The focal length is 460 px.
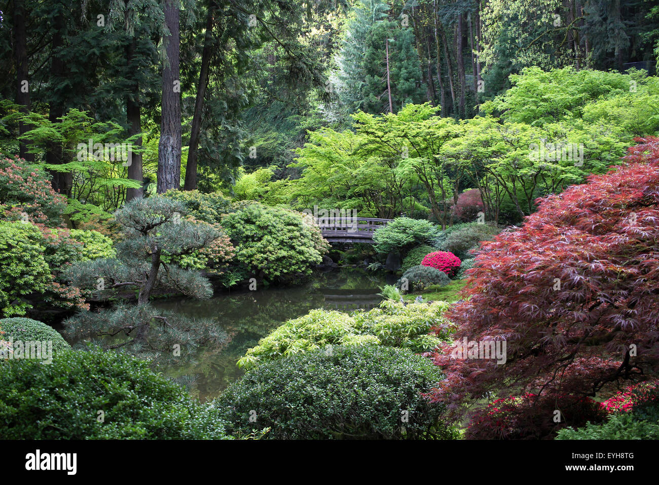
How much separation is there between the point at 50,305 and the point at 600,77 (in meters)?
17.1

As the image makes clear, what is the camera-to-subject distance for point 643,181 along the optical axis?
362cm

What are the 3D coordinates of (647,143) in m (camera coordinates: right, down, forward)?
(2.85, -0.88, 4.17)

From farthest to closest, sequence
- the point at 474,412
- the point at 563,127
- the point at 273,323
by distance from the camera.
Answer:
the point at 563,127, the point at 273,323, the point at 474,412

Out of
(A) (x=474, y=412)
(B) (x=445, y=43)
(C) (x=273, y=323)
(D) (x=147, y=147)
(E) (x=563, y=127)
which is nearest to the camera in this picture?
(A) (x=474, y=412)

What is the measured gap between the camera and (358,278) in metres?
16.5

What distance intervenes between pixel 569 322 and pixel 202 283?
4.75m

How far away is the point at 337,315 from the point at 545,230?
3628 mm

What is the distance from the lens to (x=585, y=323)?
315 centimetres

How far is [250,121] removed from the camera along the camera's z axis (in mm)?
32188

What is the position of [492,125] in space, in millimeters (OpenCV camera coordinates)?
(5198, -3715, 14773)

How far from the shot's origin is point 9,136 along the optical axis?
1462 cm

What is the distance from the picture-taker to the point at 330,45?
103 ft

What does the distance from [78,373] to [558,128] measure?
44.7 feet

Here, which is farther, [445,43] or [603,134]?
[445,43]

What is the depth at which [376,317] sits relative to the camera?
6742 millimetres

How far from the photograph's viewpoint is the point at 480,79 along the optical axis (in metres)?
24.9

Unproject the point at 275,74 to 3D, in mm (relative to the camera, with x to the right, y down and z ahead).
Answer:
(-1758, -5457, 15133)

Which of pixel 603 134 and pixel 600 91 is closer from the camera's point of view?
pixel 603 134

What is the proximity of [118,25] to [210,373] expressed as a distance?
11218mm

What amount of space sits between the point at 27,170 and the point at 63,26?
18.5 feet

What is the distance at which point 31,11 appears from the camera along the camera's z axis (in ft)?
47.4
